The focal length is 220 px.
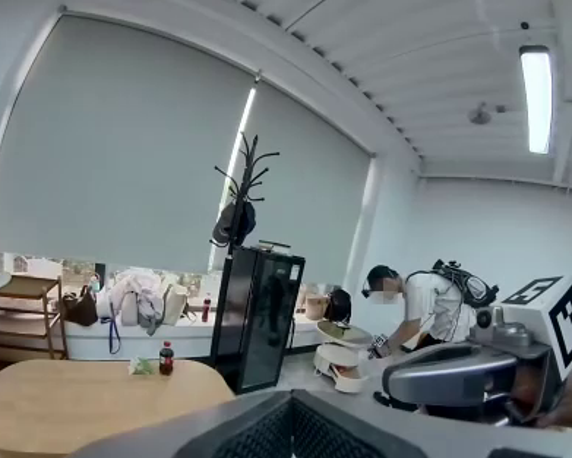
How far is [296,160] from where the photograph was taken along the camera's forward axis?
7.102 ft

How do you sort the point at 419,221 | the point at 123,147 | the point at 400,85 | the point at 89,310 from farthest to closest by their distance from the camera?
1. the point at 419,221
2. the point at 400,85
3. the point at 123,147
4. the point at 89,310

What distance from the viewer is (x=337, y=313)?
7.587 ft

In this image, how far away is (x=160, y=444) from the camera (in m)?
0.047

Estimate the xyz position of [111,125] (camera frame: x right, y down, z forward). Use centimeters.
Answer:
(-120.8, -79.3, 131.2)

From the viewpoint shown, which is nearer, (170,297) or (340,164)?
(170,297)

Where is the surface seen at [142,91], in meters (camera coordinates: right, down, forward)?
(-1.039, -1.069, 1.408)

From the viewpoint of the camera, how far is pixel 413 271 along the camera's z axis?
114.76 inches

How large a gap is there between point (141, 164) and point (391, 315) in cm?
338.9

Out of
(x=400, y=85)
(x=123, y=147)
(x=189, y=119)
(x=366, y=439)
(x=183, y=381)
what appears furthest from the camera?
(x=400, y=85)

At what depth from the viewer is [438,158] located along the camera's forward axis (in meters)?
2.898

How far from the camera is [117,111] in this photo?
1.326 metres

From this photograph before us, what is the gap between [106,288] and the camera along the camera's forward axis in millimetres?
1299

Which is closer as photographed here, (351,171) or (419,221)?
(351,171)

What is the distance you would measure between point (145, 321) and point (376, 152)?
3.135 meters

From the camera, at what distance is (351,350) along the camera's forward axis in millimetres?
2006

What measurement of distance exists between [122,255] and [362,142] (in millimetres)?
2763

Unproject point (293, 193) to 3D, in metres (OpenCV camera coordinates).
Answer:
(0.070, -0.342, 2.159)

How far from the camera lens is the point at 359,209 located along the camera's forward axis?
9.070ft

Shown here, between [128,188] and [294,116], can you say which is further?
[294,116]

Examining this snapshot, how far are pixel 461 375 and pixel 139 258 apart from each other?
1.812 m

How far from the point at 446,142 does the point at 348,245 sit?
1.871 metres

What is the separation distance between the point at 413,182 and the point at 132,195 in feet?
11.528
